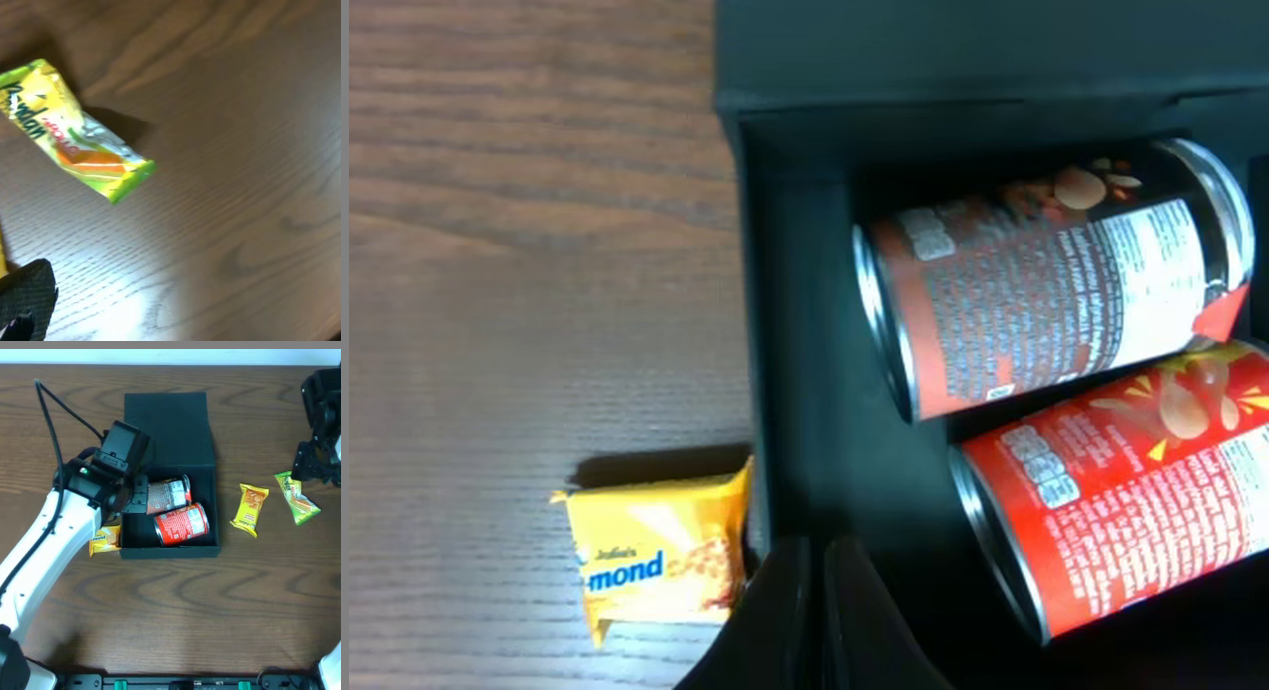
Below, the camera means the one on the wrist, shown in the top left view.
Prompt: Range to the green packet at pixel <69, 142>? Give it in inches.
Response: around 8.6 inches

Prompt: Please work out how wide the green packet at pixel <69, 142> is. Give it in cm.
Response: around 4.0 centimeters

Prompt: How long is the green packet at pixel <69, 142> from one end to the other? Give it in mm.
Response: around 115 millimeters

